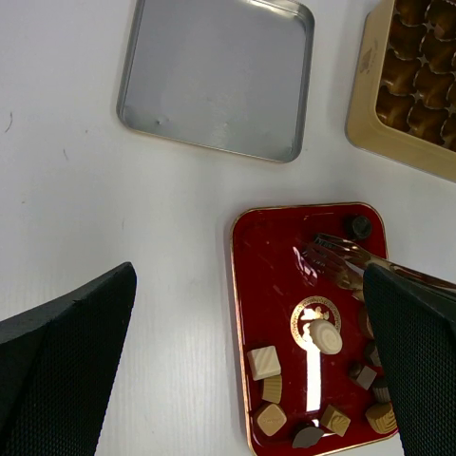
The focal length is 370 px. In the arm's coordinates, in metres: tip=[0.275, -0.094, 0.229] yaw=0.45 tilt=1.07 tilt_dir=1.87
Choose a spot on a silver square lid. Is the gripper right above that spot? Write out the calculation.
Silver square lid: at (218, 71)
Where the gripper would land: (192, 287)
Error right in the image ≈ 0.020 m
Error up in the image ≈ 0.219 m
Image right, in the arm's axes = (cos(yaw), sin(yaw)) = (cos(0.45), sin(0.45)) = (0.900, 0.435)
Image up, in the arm's axes = (-sin(yaw), cos(yaw)) = (-0.435, 0.900)
Move = error right × image right + error up × image up = 0.020 × (0.900, 0.435) + 0.219 × (-0.435, 0.900) = (-0.077, 0.206) m
Goal = tip + move = (0.275, -0.094) + (-0.077, 0.206) = (0.198, 0.112) m
Length of the move = √((-0.077)² + 0.206²) = 0.220 m
Lined up (within 0.02 m)? 0.220 ≥ 0.02, so no
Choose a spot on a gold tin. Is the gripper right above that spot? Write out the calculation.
Gold tin: at (442, 90)
Where the gripper would land: (192, 287)
Error right in the image ≈ 0.256 m
Error up in the image ≈ 0.208 m
Image right, in the arm's axes = (cos(yaw), sin(yaw)) = (cos(0.45), sin(0.45)) = (0.900, 0.435)
Image up, in the arm's axes = (-sin(yaw), cos(yaw)) = (-0.435, 0.900)
Move = error right × image right + error up × image up = 0.256 × (0.900, 0.435) + 0.208 × (-0.435, 0.900) = (0.140, 0.299) m
Goal = tip + move = (0.275, -0.094) + (0.140, 0.299) = (0.415, 0.205) m
Length of the move = √(0.140² + 0.299²) = 0.330 m
Lined up (within 0.02 m)? 0.330 ≥ 0.02, so no
